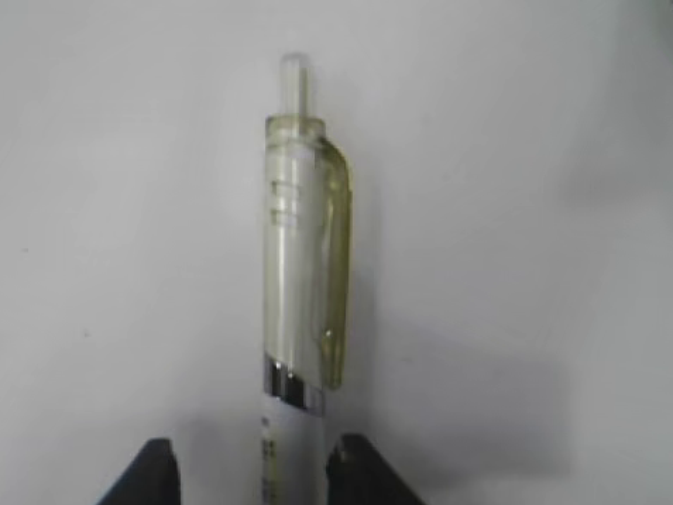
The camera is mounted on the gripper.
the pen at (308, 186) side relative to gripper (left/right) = right
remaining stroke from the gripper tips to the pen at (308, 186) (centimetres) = 2.1
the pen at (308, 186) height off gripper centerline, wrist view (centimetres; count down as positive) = -4.3
